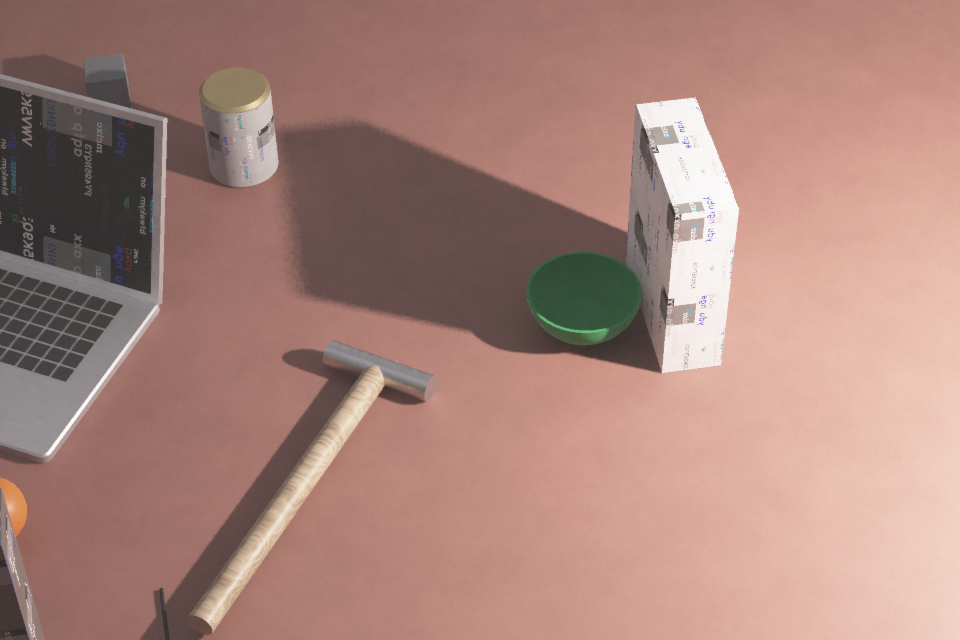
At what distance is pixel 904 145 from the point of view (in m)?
2.116

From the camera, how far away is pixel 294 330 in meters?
1.928

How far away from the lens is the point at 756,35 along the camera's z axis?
225.6 centimetres

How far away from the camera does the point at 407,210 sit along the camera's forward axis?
205.0 cm

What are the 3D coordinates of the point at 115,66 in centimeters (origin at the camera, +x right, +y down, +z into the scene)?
(-40.3, -28.0, 215.5)

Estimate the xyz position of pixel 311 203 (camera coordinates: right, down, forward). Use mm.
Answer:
(-178, -123, 2059)

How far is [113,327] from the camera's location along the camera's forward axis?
1.916m

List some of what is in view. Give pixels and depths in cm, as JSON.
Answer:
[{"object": "box", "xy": [680, 233], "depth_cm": 175.2}, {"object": "can", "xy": [239, 127], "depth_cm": 201.4}]

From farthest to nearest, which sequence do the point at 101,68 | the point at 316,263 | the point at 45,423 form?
the point at 101,68, the point at 316,263, the point at 45,423

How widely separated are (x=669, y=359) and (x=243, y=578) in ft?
1.527

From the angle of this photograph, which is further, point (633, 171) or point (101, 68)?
point (101, 68)

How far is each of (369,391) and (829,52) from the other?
74.1 cm

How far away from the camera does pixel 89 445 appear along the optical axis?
5.986ft

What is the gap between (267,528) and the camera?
1722 millimetres

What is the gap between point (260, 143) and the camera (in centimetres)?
204.1

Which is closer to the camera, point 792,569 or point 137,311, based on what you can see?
point 792,569

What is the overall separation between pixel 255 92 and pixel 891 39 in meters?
0.750

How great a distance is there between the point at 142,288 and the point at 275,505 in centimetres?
31.8
